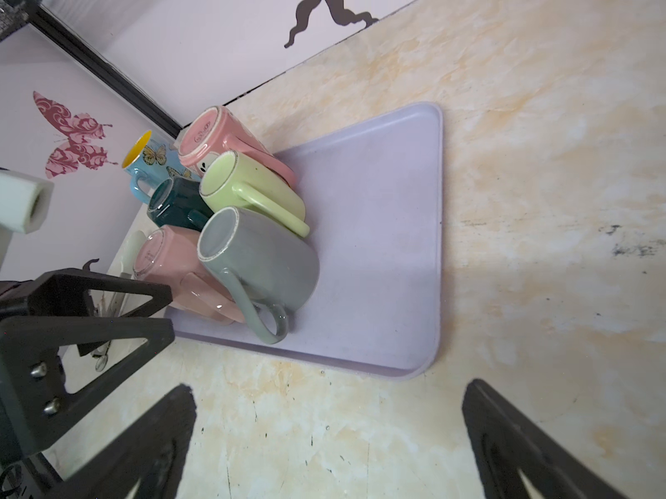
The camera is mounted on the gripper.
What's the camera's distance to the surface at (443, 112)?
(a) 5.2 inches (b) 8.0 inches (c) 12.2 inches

c

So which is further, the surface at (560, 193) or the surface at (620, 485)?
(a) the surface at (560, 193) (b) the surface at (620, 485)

a

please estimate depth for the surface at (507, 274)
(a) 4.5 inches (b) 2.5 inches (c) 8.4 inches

c

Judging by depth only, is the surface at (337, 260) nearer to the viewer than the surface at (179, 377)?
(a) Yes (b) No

a

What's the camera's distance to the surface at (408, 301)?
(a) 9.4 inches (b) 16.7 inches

a

